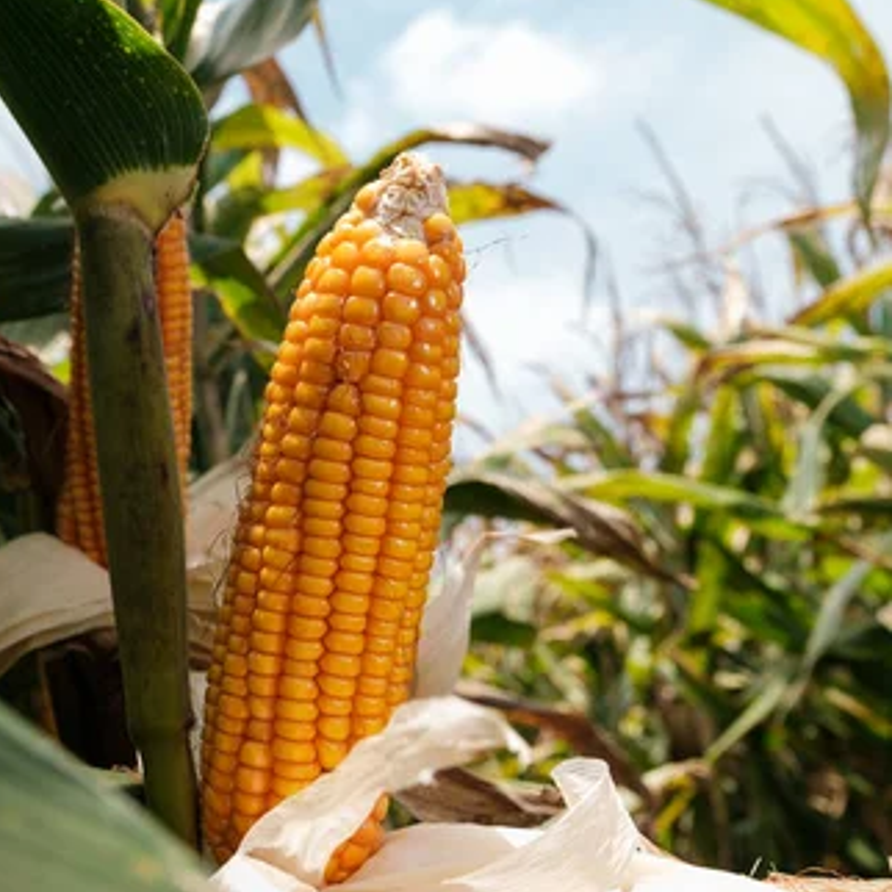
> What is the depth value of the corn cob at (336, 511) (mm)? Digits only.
491
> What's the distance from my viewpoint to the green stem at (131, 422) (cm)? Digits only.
47.3
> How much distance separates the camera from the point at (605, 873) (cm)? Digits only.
47.2
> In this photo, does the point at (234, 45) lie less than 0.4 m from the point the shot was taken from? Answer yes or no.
No.
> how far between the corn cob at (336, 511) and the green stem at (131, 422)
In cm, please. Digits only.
5.9
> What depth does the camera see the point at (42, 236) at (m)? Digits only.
0.641
